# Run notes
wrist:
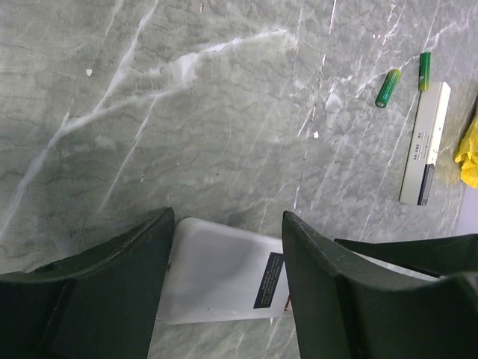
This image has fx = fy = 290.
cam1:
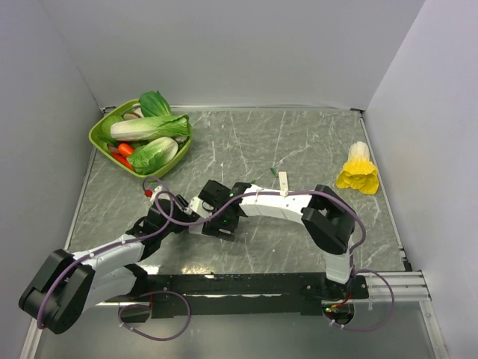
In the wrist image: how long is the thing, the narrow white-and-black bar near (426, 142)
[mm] 149
